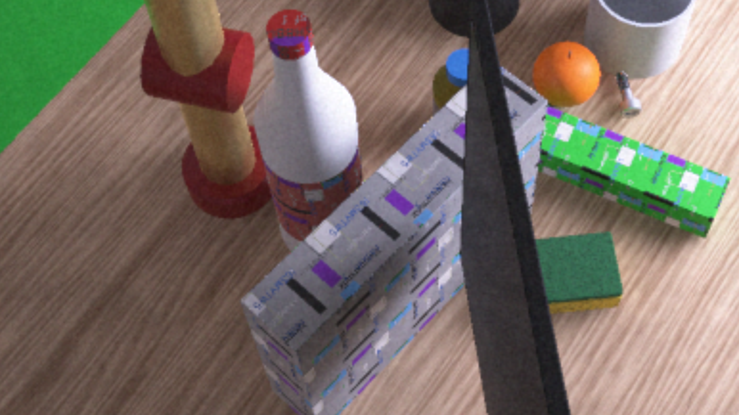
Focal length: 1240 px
Is it the case that the spot at 699,301 is closer to the camera than the spot at 175,23?
=> no
Camera distance of the spot at 219,163? A rough figure will do.
=> about 1035 millimetres
How far is it from the spot at 311,364 over to the spot at 190,123? A rough figure will do.
=> about 233 millimetres
How far from the camera would you say the spot at 311,364 is? A rough figure will do.
=> about 871 millimetres
How far apart are the spot at 625,25 and the spot at 219,163 in real space, point to point? A rough figure will do.
=> about 370 millimetres
